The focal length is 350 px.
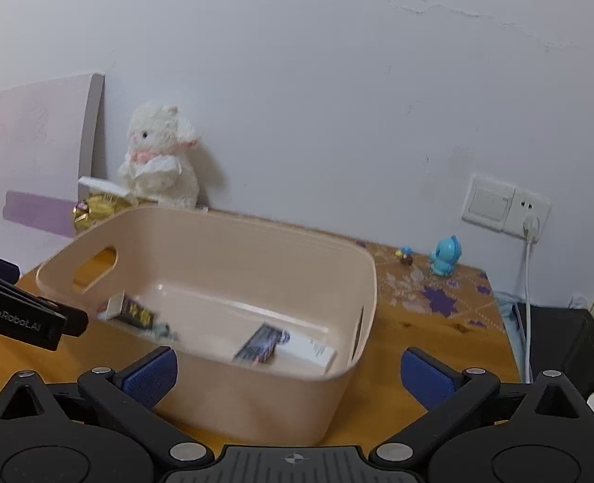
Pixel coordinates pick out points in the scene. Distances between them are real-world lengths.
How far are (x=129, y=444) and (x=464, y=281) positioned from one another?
0.62 metres

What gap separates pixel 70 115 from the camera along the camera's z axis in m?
0.64

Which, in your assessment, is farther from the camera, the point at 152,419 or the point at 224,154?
the point at 224,154

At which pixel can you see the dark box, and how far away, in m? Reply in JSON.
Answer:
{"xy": [260, 343], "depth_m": 0.357}

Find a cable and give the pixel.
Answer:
[528, 221]

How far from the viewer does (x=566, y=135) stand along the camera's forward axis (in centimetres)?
48.5

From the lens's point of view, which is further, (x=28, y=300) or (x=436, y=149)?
(x=436, y=149)

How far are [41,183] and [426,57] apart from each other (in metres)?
0.89

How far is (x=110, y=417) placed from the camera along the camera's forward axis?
63 mm

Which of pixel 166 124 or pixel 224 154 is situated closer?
pixel 166 124

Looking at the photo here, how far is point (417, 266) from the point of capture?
0.61 meters

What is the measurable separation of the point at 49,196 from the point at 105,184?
0.34 m

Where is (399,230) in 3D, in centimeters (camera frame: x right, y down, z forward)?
(19.6, -2.2, 65.2)

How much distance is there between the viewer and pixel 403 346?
1.348 ft

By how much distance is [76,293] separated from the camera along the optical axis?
32.4cm

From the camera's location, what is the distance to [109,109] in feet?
2.25

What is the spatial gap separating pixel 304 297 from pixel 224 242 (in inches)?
4.55

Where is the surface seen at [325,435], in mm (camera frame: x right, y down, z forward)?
(26, 179, 287)

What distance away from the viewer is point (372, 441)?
0.934 feet
